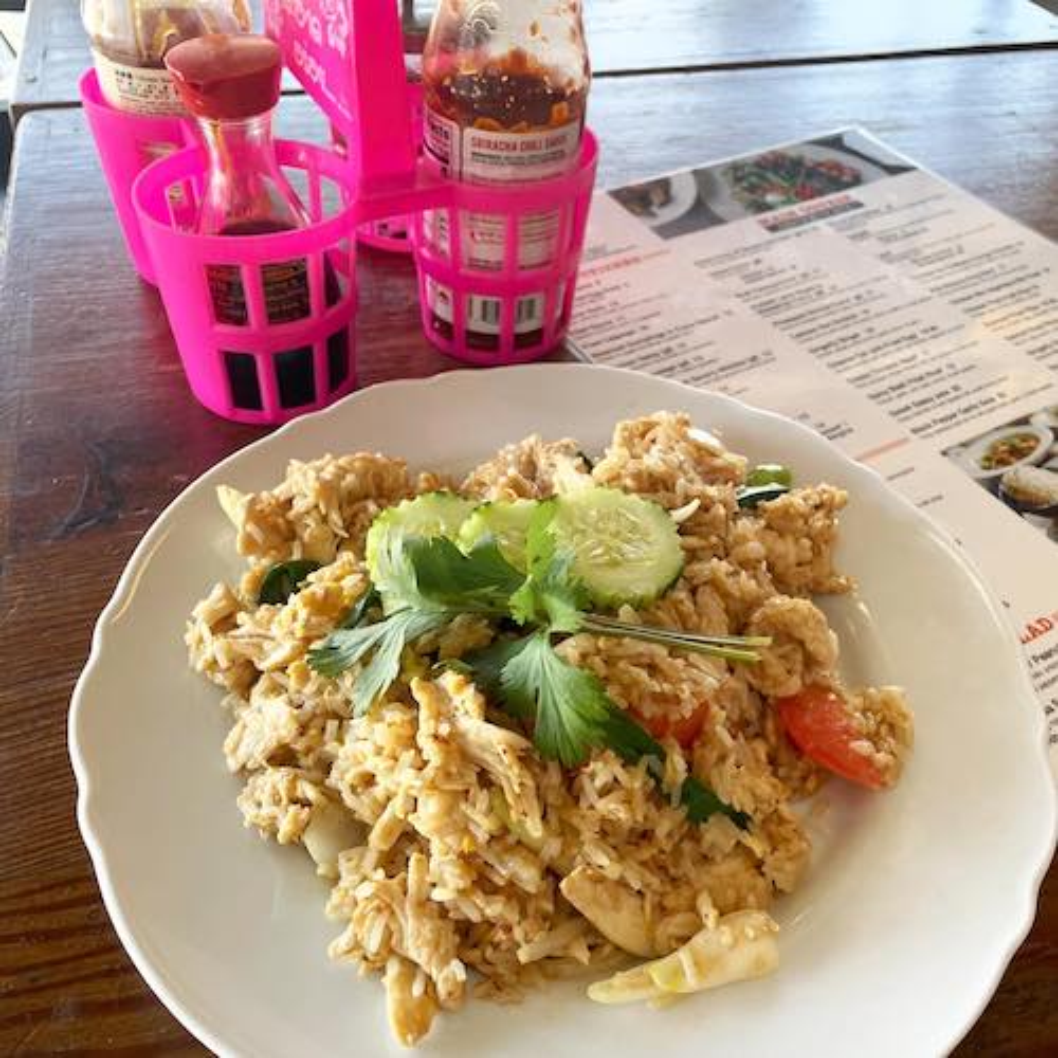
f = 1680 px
> How far away from the viewer does the clear sauce bottle near 250,204 sit? Round it. Don't use digits.
twenty-three inches
> Quick one: pixel 650,149 or the red bottle cap near 227,75, which is farther out from the camera?
pixel 650,149
> Would the tomato wedge near 828,735 be farther from the viewpoint than pixel 523,214? True or false?
false
> quick q: the cucumber slice near 618,544 under 34 inches from the cam? True or false?
true
> Quick check: how far is the clear sauce bottle near 250,204 from pixel 650,149? Round it. Don't use digits.
eleven inches
